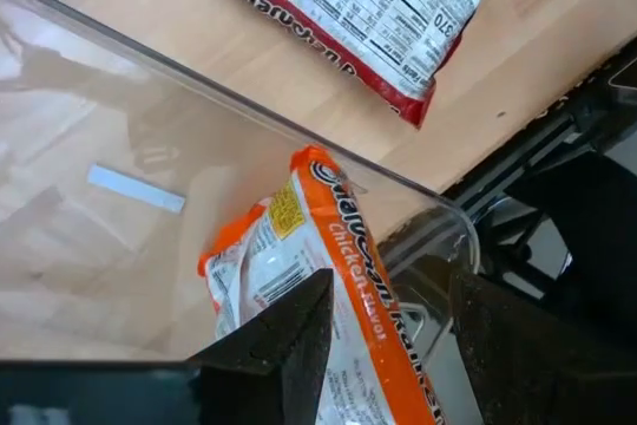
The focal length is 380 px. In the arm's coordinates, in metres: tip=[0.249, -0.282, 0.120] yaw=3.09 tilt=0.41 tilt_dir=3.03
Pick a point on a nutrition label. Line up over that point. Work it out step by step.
Nutrition label: pixel (400, 33)
Where the gripper would land: (281, 172)
Error right in the image: about 0.054 m
Error up in the image: about 0.073 m
Image right, in the arm's axes = (cos(yaw), sin(yaw)) = (cos(3.09), sin(3.09)) = (-0.999, 0.052)
Image up, in the arm's axes = (-sin(yaw), cos(yaw)) = (-0.052, -0.999)
Move = error right * image right + error up * image up = 0.054 * (-0.999, 0.052) + 0.073 * (-0.052, -0.999) = (-0.058, -0.070) m
Target = tip + move = (0.249, -0.282) + (-0.058, -0.070) = (0.191, -0.352) m
Distance to move = sqrt((-0.058)^2 + (-0.070)^2) = 0.091 m
Lined up before moving (within 0.02 m)? 0.091 >= 0.02, so no
